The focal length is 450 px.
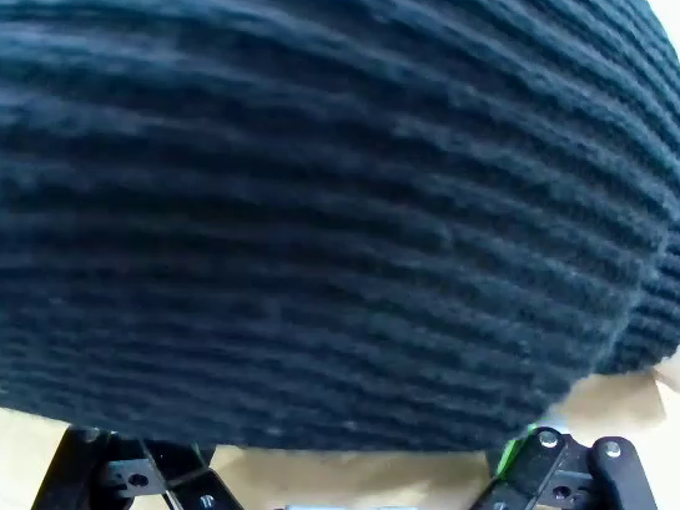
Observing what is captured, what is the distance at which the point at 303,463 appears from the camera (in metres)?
0.18

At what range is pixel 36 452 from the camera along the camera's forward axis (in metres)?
0.22

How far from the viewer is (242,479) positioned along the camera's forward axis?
0.17 meters

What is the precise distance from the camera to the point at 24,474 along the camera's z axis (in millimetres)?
207

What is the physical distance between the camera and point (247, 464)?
0.18 m

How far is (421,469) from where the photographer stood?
0.578ft

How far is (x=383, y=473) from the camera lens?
0.580 ft

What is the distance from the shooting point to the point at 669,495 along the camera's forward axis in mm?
186
